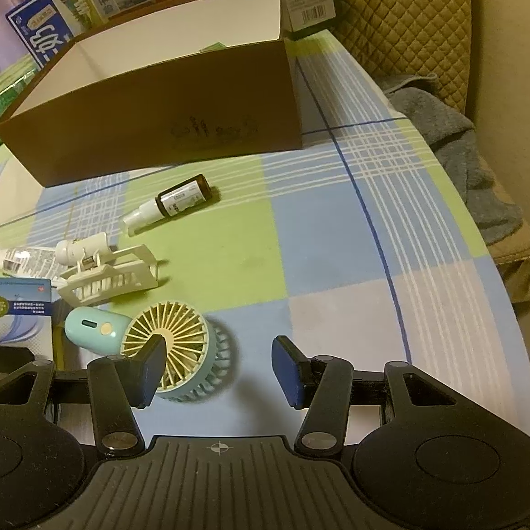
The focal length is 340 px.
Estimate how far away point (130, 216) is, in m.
0.31
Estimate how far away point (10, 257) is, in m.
0.33
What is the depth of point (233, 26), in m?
0.41
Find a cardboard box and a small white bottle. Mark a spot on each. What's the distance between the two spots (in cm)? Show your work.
Cardboard box: pixel (135, 93), depth ≈ 27.6 cm
Small white bottle: pixel (193, 192), depth ≈ 29.5 cm
Offset across the image ≈ 10.6 cm
Depth offset = 29.5 - 27.6 = 1.9 cm
Straight-line distance = √(offset across the image² + depth offset²) = √(10.6² + 1.9²) = 10.8 cm
